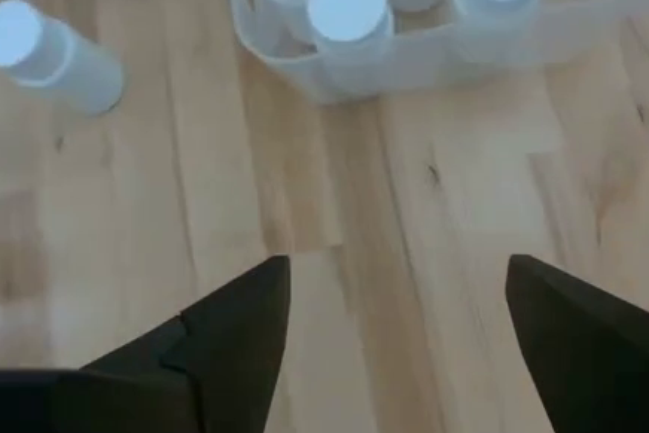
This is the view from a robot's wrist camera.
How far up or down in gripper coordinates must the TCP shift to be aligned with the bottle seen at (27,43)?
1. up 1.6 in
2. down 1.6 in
1. up 1.6 in
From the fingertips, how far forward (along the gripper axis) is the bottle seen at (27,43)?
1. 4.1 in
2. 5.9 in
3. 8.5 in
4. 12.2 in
2. 5.9 in
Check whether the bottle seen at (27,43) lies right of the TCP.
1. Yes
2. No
2. No
